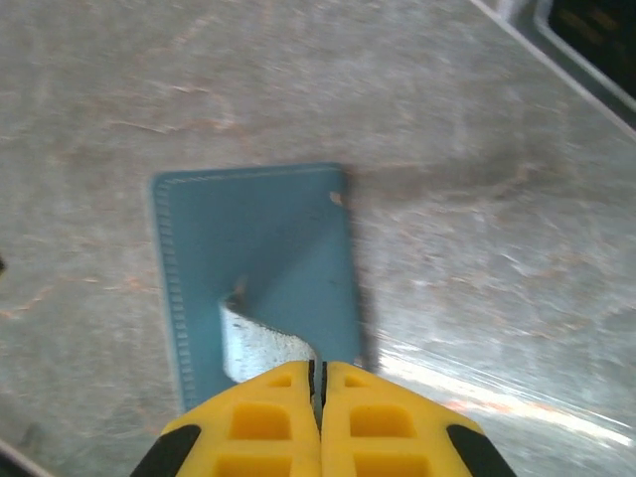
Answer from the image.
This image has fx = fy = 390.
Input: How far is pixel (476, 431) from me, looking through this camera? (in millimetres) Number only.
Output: 62
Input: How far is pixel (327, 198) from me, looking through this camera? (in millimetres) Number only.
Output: 172
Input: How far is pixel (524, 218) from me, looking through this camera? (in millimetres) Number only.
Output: 147
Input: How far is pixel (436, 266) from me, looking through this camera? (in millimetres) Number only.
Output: 164
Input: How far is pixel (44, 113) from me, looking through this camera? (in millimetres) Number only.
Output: 263
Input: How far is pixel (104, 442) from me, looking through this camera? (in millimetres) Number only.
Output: 286
